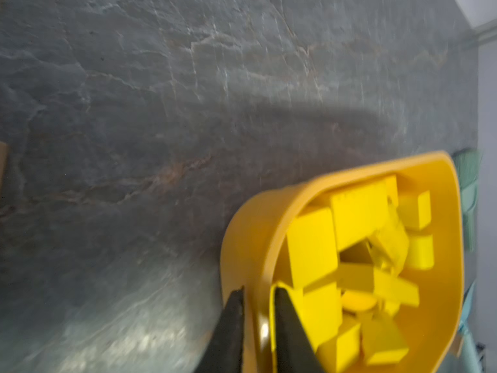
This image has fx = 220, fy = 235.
[request] The block @ (x=362, y=278), left or right of the fingertips, and how much, in centimeters?
[reply] right by 7.1
[request] how far away is the block @ (x=362, y=278) from the camera in this shot
(in centimeters) Digits only.
[reply] 14.4
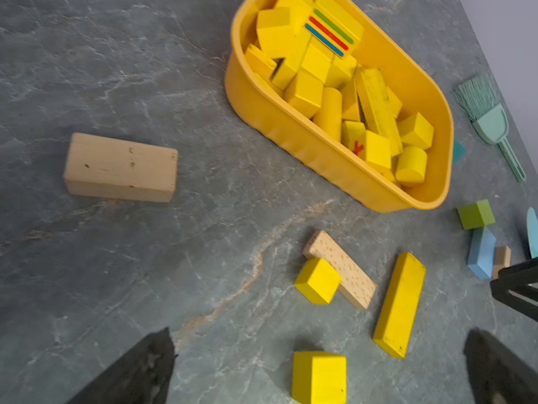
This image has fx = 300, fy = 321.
[request] The green block @ (x=474, y=214), left or right of the fingertips, and how much, in centimeters?
[reply] right by 21.4
[request] how far away is the green block @ (x=474, y=214) from the camera in this shot
(in centimeters) Digits only.
[reply] 39.1
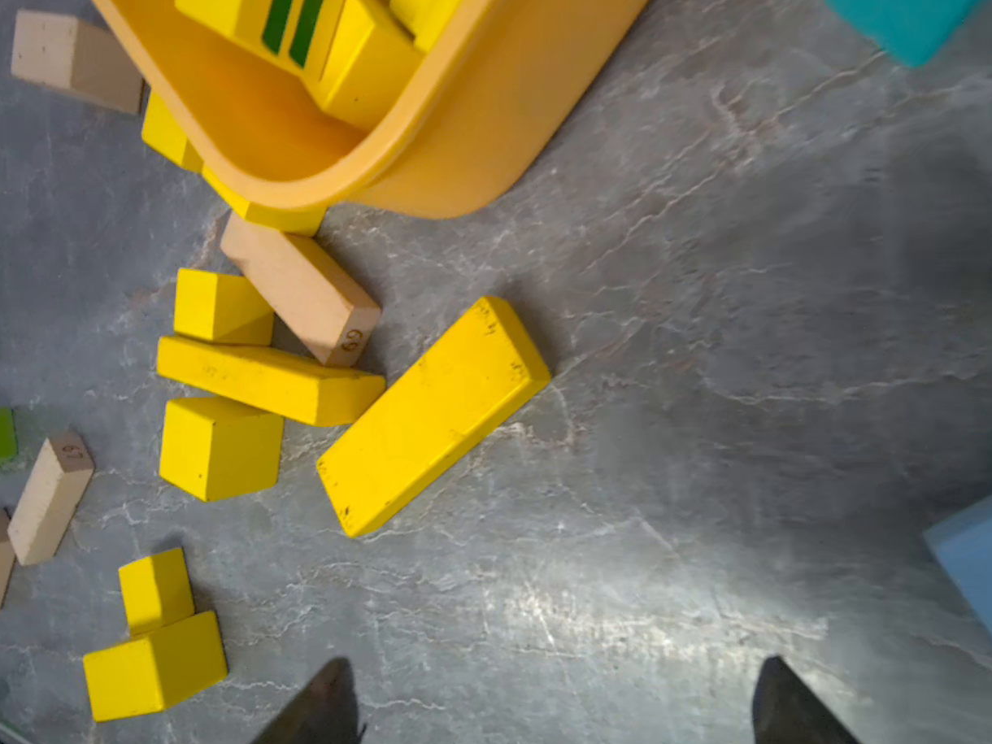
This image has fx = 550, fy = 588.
[request] The yellow cube @ (x=222, y=441), left or right of the fingertips, and how much, in centimeters?
[reply] left by 12.3
[request] how far away is the tan block @ (x=319, y=302) from the camera in this shot
(in centimeters) Digits only.
[reply] 19.5
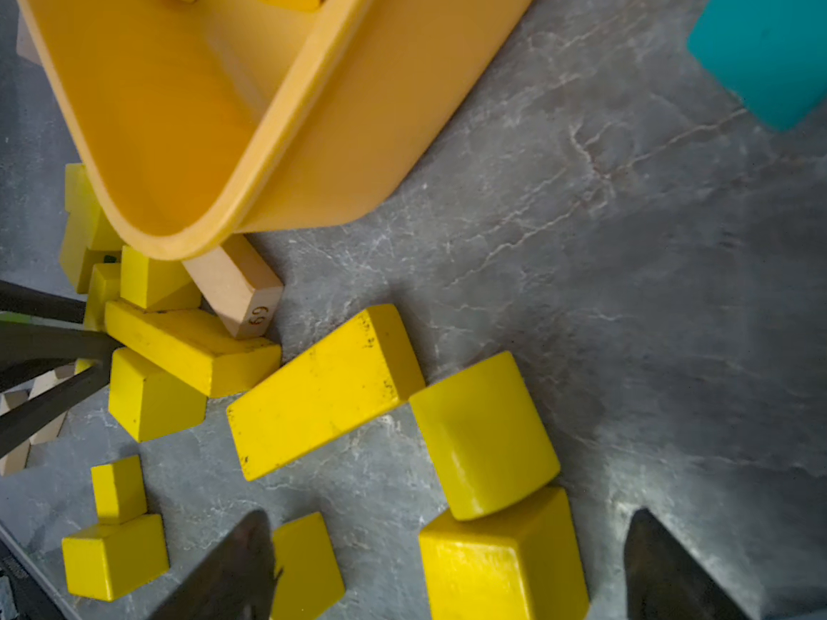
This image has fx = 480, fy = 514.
[request] The block @ (x=504, y=567), left or right of the fingertips, and how much, in centimeters?
[reply] right by 1.3
[request] how far away is the yellow cube @ (x=480, y=424) from the camera in this shot
(in centimeters) Digits only.
[reply] 11.6
